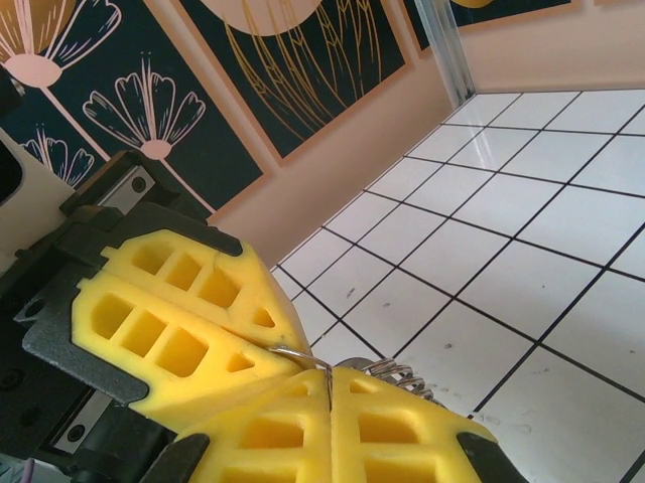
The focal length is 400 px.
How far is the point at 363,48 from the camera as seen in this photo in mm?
713

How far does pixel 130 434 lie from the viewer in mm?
338

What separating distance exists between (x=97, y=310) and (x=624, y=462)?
328 mm

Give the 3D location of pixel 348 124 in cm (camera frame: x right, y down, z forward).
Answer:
(4.8, -22.6, 73.9)

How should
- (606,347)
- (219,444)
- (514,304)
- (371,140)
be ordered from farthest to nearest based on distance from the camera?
(371,140)
(514,304)
(606,347)
(219,444)

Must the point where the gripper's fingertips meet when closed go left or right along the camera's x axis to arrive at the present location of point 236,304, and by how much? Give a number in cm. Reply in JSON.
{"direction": "left", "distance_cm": 2.4}

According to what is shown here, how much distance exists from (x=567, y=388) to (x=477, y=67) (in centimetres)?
66.8

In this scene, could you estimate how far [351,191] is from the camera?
768mm

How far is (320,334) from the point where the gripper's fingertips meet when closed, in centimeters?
40.7

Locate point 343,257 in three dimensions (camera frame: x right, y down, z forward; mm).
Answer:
(31, 17, 590)

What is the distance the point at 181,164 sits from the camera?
0.625 metres

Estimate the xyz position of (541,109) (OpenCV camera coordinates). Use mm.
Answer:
(340, -212, 612)

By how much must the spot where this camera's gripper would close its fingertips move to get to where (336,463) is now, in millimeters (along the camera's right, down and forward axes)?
(0, -3, -36)

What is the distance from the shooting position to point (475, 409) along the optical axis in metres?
0.333

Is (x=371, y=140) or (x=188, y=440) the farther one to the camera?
(x=371, y=140)

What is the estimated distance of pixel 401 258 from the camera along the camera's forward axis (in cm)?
52.2

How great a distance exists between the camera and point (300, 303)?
22.01 inches

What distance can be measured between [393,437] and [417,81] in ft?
2.683

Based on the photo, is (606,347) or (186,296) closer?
(186,296)

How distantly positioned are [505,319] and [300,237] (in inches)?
15.98

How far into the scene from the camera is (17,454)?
0.119 m

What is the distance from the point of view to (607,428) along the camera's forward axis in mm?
278

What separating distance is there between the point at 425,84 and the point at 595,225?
49.8 cm

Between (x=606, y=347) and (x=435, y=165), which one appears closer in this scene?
(x=606, y=347)

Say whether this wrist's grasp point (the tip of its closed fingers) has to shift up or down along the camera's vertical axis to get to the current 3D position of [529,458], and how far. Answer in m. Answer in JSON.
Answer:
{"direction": "down", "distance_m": 0.121}

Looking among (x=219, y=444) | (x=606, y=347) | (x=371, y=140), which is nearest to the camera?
(x=219, y=444)

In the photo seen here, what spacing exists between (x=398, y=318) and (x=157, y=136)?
441mm
